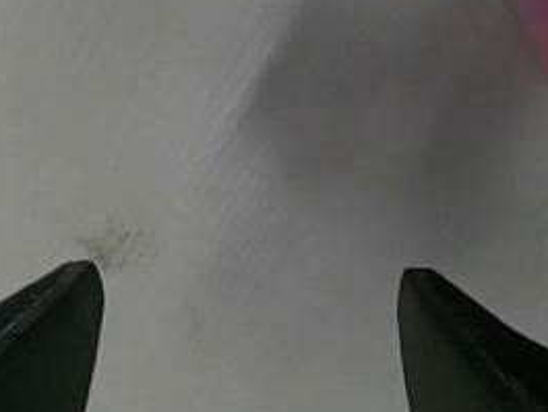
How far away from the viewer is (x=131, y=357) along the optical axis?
22.9cm

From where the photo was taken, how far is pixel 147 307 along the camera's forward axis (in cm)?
22.2

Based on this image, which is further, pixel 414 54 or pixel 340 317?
pixel 340 317

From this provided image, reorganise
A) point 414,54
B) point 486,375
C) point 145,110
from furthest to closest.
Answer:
point 145,110 → point 414,54 → point 486,375

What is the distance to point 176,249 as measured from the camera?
214 mm

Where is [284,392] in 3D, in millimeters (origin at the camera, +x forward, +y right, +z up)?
(220, 3, -50)

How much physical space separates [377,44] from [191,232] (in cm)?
6.9

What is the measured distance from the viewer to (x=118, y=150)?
0.208 meters

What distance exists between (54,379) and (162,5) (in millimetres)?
101

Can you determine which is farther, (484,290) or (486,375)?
(484,290)

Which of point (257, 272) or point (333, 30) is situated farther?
point (257, 272)

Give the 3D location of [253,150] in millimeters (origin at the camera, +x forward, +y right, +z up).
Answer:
(199, -5, 14)

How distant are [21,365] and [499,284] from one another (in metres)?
0.124

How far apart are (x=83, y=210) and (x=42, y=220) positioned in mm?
13

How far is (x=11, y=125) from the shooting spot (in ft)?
0.702

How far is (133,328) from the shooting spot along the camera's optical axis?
0.741 feet

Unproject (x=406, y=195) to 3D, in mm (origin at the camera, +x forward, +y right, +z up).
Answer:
(193, 32, 3)

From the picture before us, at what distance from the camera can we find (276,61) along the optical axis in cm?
19.0

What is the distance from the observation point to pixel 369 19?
0.594ft

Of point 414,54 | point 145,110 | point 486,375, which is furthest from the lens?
point 145,110

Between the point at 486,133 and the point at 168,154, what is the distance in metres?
0.078

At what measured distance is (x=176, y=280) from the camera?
21.7 centimetres

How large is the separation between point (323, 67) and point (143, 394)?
0.109 m
